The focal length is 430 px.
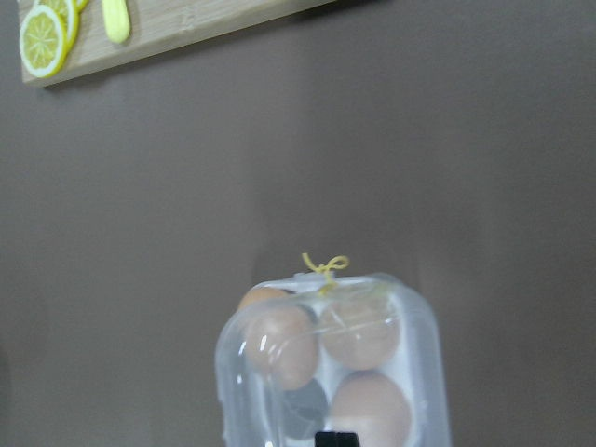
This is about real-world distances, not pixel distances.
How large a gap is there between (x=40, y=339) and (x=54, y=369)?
0.03 metres

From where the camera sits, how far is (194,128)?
1.059ft

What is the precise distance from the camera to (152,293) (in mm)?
345

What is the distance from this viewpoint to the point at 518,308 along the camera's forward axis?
0.23 meters

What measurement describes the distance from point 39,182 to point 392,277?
0.34 meters

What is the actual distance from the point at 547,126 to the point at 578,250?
6.7 centimetres

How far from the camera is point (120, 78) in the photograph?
353 millimetres

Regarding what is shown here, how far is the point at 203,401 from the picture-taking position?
1.070 ft

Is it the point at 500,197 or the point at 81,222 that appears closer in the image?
the point at 500,197

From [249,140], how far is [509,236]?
0.581 ft

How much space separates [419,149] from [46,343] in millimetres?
377

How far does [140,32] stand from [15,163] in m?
0.20

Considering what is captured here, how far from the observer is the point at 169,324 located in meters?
0.34

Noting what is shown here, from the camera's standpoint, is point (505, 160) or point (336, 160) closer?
point (505, 160)

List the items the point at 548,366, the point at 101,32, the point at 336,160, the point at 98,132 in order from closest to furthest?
the point at 548,366 → the point at 336,160 → the point at 101,32 → the point at 98,132

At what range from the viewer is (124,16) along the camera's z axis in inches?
12.57

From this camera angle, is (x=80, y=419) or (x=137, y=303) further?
(x=80, y=419)

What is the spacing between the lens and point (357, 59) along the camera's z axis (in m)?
0.27

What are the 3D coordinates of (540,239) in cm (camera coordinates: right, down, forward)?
(12.8, 0.9, 22.8)

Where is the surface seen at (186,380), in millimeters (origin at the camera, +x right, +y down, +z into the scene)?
(-87, 122, 333)

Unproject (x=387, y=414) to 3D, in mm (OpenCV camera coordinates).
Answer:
(46, 99, 222)

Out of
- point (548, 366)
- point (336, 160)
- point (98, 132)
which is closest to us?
point (548, 366)

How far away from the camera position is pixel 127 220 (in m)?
0.35
